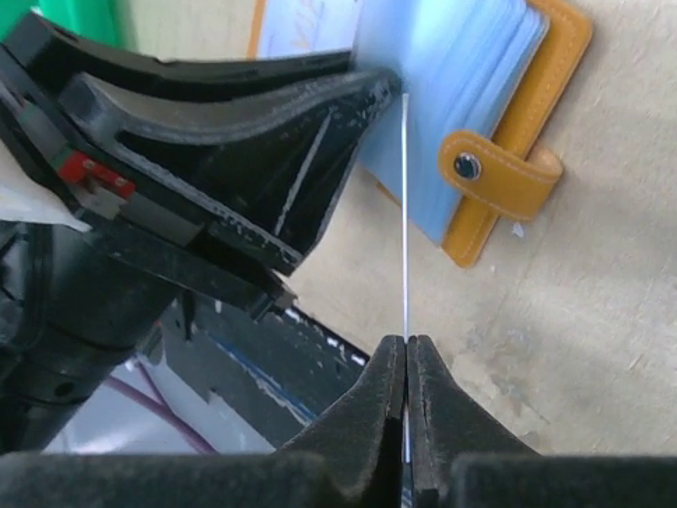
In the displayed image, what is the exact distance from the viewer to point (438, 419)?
8.8 cm

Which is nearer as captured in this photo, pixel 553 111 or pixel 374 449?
pixel 374 449

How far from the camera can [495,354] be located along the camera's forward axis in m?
0.244

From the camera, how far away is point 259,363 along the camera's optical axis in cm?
39.8

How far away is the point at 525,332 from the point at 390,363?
0.417ft

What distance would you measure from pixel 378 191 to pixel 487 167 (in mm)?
86

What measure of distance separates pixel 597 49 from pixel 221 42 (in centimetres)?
21.8

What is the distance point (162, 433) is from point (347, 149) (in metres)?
0.421

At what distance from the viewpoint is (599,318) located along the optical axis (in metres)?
0.202

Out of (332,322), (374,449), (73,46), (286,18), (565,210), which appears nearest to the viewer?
(374,449)

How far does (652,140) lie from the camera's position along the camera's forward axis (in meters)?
0.173

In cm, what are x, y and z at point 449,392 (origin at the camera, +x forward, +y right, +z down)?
(10.1, 1.9, 2.4)

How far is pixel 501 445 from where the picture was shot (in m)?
0.077

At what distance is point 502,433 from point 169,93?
0.159 meters

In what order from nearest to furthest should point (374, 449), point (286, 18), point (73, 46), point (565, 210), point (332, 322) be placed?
point (374, 449) → point (73, 46) → point (565, 210) → point (286, 18) → point (332, 322)

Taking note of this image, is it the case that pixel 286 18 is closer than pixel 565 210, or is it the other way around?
pixel 565 210

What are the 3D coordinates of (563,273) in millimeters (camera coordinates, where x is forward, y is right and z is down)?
(209, 80, 7)

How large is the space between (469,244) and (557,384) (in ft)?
0.209

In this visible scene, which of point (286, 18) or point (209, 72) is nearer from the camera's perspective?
point (209, 72)

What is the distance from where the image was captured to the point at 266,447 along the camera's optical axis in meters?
0.418

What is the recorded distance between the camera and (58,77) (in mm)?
182

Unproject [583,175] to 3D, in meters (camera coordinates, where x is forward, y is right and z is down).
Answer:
(0.194, 0.081, -0.026)

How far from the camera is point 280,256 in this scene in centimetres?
22.0
